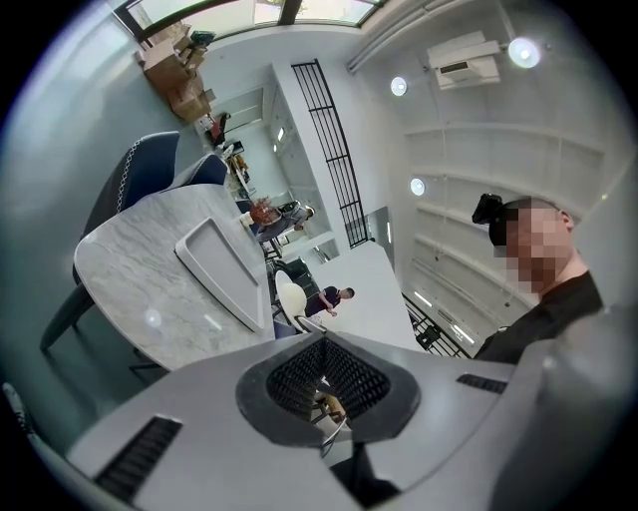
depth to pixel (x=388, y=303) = 123.2 in
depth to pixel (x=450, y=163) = 122.8 in
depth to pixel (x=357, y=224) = 203.1 in
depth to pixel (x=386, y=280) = 141.6 in
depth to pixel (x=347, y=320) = 120.0 in
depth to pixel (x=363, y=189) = 181.7 in
